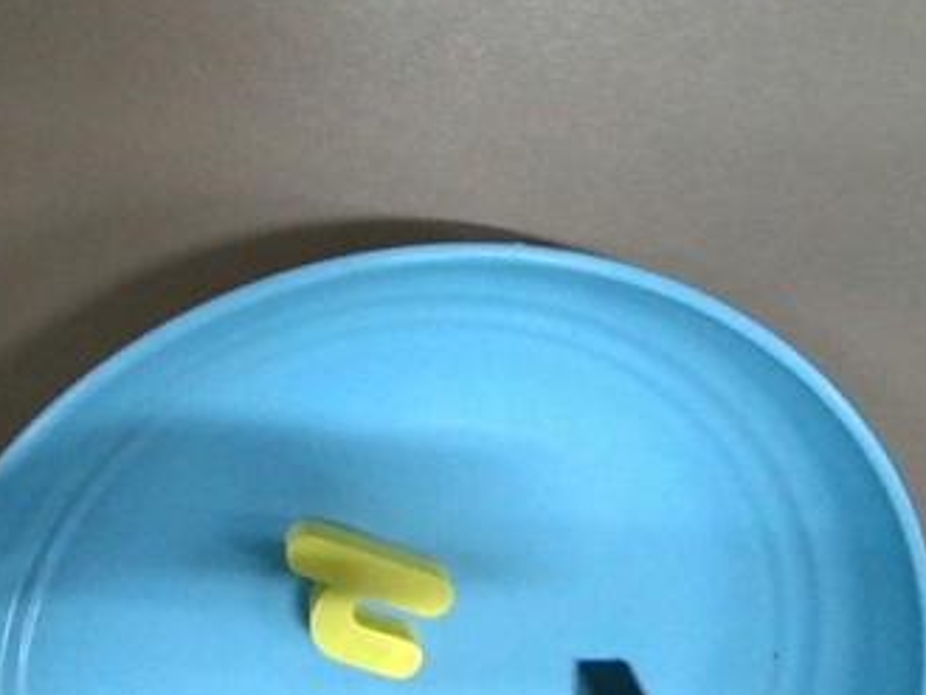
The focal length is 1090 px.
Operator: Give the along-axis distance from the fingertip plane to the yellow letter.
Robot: ~38 millimetres
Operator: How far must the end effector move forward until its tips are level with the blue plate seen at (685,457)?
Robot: ~48 millimetres
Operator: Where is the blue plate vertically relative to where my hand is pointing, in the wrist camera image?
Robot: up: 22 millimetres
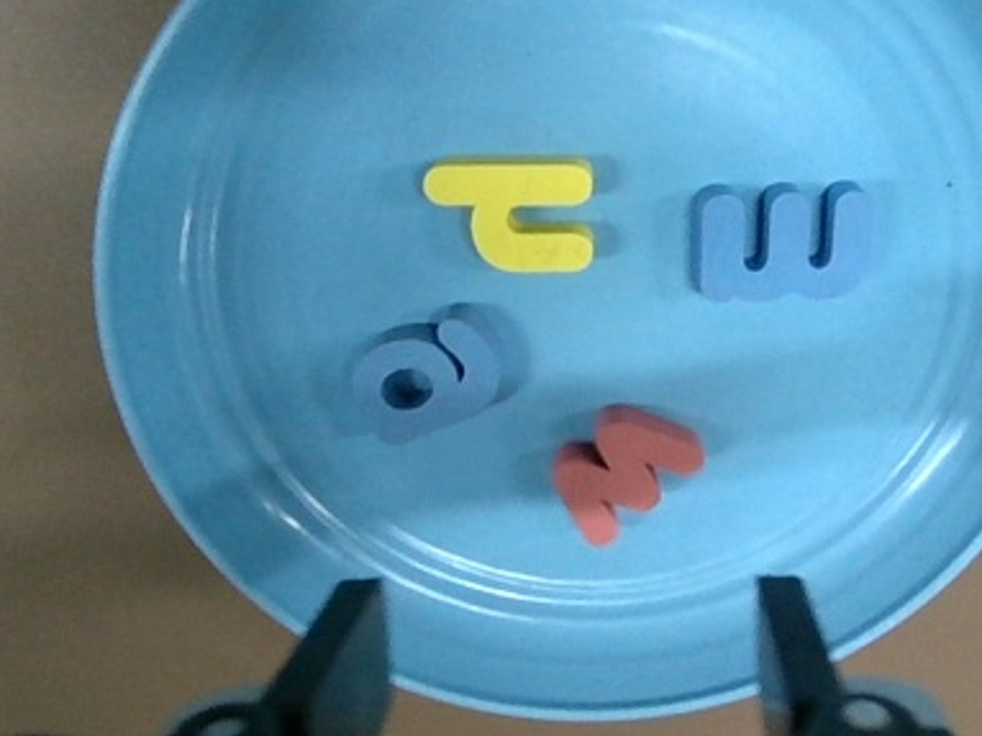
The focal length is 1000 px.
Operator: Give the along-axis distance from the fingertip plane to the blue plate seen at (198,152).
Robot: ~35 millimetres
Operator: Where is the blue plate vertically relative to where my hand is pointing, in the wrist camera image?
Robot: up: 76 millimetres
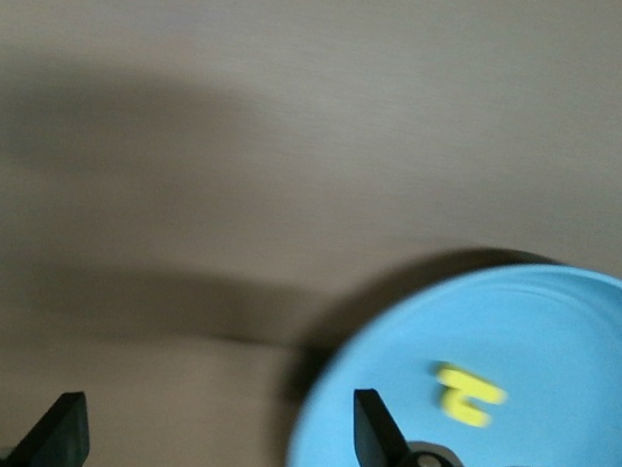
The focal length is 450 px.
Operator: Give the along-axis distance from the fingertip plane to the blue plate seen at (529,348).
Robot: ~53 millimetres
